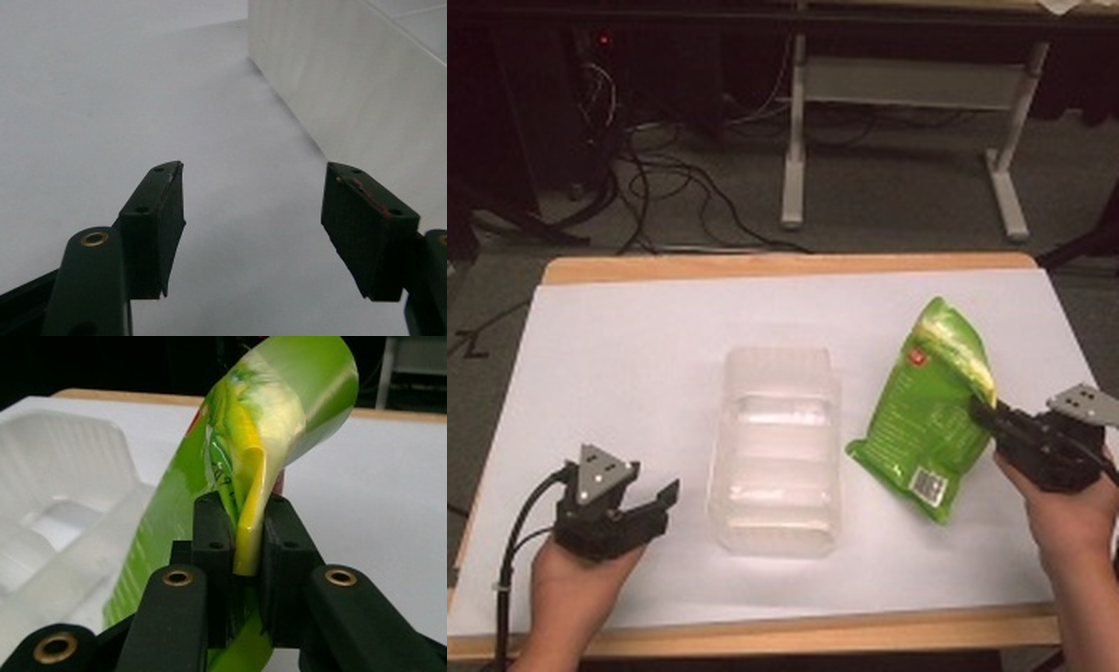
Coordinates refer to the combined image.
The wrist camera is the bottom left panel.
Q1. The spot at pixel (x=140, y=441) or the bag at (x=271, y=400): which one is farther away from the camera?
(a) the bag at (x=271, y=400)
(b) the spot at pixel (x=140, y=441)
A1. b

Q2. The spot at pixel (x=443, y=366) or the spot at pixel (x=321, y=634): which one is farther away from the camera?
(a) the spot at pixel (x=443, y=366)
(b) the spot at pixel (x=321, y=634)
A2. a

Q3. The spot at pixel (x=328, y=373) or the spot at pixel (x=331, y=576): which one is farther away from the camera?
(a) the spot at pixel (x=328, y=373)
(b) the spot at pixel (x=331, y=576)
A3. a

